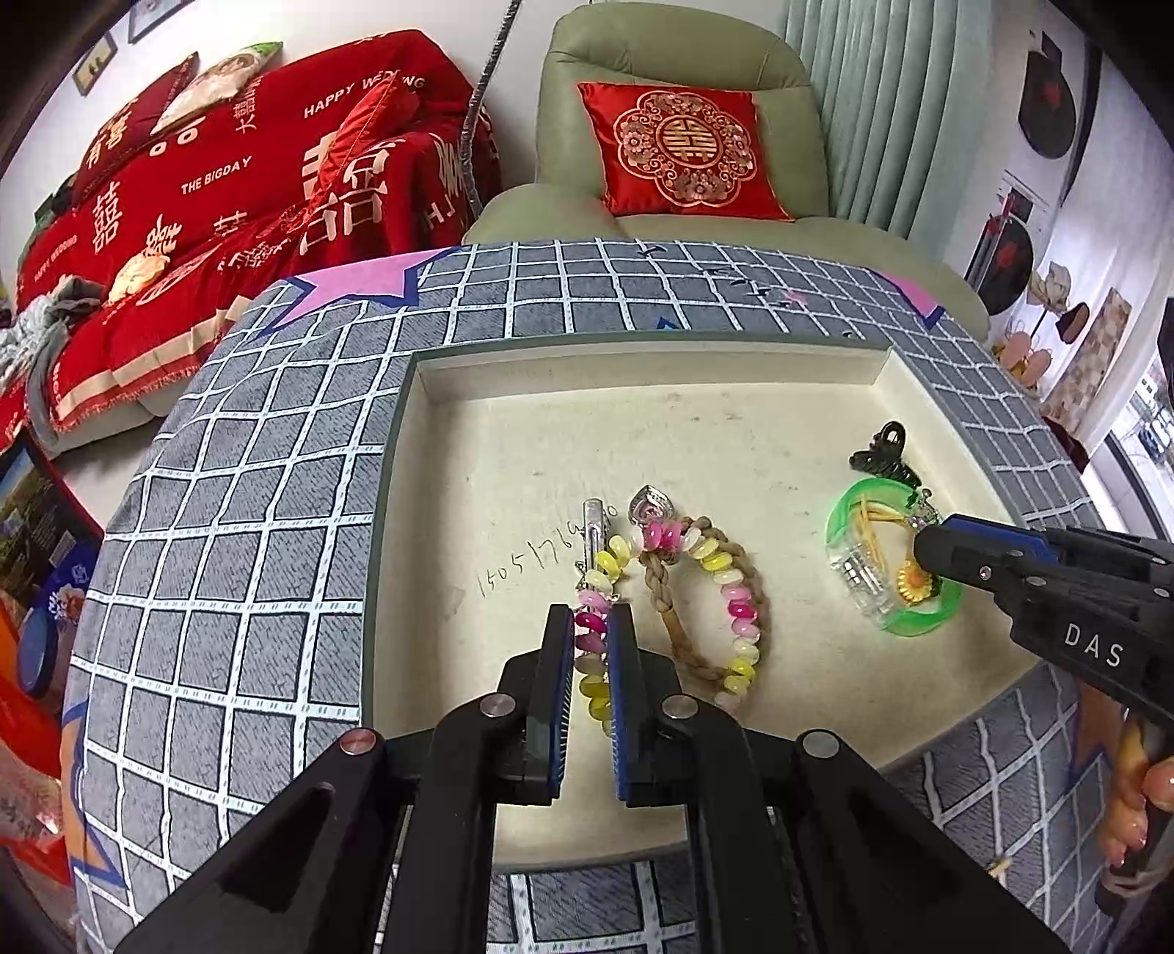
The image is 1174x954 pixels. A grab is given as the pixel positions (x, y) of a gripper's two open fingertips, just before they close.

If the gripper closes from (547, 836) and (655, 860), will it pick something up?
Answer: No

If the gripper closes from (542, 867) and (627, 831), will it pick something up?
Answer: No

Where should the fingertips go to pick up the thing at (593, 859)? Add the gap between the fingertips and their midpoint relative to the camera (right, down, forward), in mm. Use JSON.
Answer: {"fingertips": [[578, 808], [591, 891]], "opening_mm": 28, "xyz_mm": [-2, 102, 104]}

